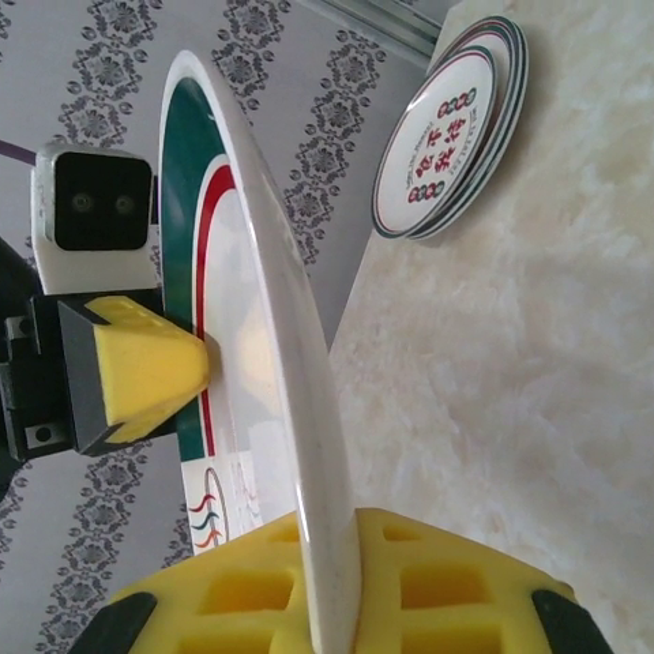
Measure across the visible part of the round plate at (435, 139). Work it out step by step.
Physical size ~ 17.7 cm
Edge pixels: (388, 236), (483, 47)
Size in pixels = sqrt((483 - 388)**2 + (236 - 47)**2) = 212 px
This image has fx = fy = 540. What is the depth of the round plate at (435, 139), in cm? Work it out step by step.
Distance from the camera = focal length * physical size / size in pixels = 540 * 17.7 / 212 = 45.1 cm
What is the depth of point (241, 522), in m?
0.18
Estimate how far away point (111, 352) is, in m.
0.17
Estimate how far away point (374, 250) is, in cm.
63.4
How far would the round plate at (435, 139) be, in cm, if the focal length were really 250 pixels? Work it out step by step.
Distance from the camera = focal length * physical size / size in pixels = 250 * 17.7 / 212 = 20.9 cm
